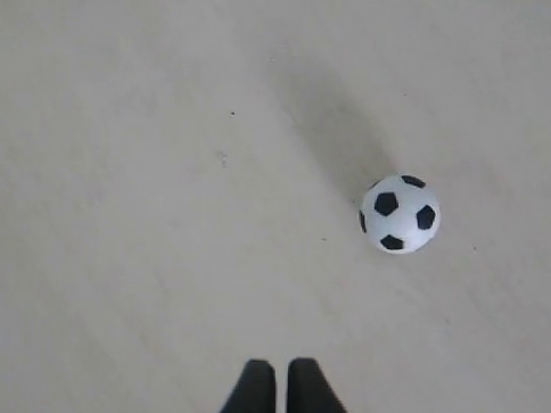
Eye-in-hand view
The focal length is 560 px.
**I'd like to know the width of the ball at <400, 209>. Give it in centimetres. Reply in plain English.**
3.4 cm, roughly.

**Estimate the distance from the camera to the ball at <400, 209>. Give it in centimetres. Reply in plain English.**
That's 23.5 cm.

